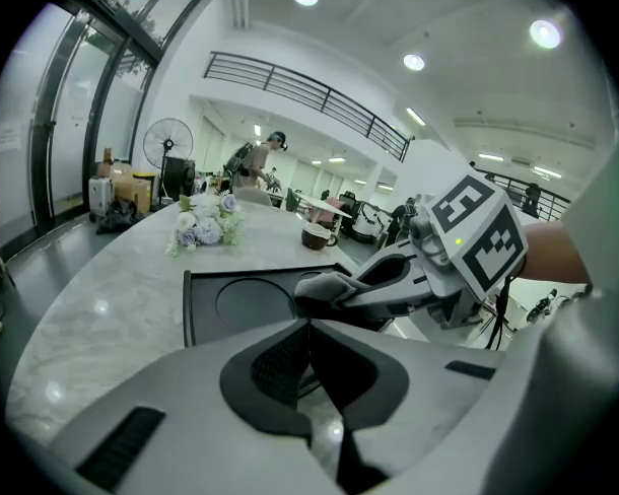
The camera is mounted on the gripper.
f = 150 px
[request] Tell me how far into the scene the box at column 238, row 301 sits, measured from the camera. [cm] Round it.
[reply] 14 cm
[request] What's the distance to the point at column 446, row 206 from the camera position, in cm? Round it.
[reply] 11 cm
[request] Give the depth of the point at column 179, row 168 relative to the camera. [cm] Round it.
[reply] 198 cm
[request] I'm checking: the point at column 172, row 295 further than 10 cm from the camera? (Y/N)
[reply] Y
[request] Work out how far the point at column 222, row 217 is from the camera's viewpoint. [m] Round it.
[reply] 0.34 m
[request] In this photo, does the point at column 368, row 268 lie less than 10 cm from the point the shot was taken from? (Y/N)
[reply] N
